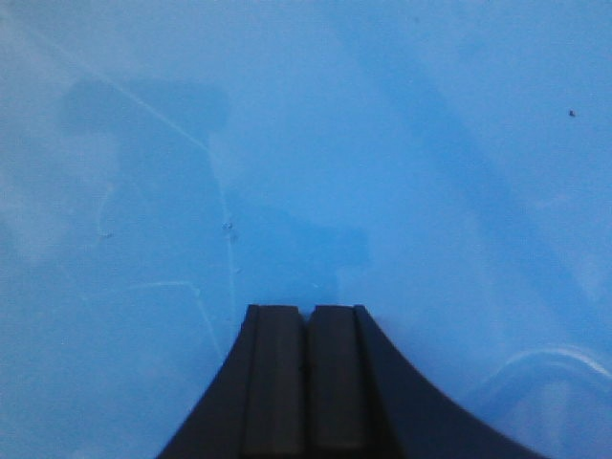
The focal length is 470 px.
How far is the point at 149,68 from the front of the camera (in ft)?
0.399

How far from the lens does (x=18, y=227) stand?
12.0 centimetres

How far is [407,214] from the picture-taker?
124mm

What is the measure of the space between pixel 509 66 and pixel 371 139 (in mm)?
41

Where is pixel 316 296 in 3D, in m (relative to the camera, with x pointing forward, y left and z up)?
(0.121, -0.003, -0.021)

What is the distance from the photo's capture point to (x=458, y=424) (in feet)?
0.227

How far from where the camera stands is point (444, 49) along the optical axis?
0.124 metres

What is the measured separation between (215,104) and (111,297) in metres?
0.057

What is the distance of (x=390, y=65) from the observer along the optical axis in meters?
0.123

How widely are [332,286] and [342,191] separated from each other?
0.025 m

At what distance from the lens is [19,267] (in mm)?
120

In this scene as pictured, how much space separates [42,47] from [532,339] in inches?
5.76

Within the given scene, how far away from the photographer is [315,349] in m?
0.095

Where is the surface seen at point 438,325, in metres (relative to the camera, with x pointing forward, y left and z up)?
(0.123, -0.035, -0.029)

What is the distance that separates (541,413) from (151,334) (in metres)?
0.102

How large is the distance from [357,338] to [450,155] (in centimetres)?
5.6

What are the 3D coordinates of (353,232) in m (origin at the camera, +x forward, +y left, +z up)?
(0.123, -0.013, -0.005)

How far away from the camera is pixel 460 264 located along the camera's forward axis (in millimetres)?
124
